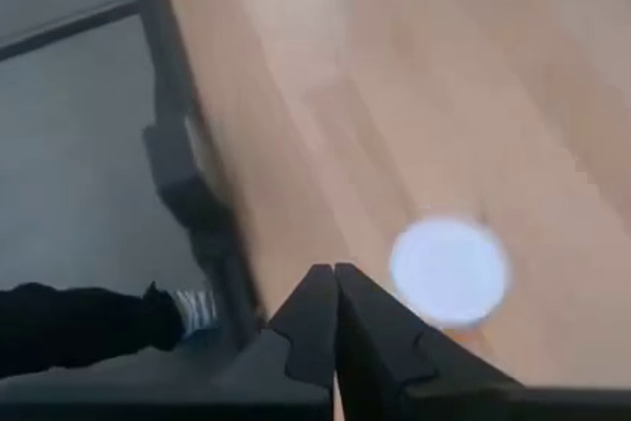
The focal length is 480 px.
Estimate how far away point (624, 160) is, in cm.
26.4
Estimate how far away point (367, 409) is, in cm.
7.4
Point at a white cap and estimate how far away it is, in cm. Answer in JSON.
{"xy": [447, 260], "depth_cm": 18.6}
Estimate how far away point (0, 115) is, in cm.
128.2
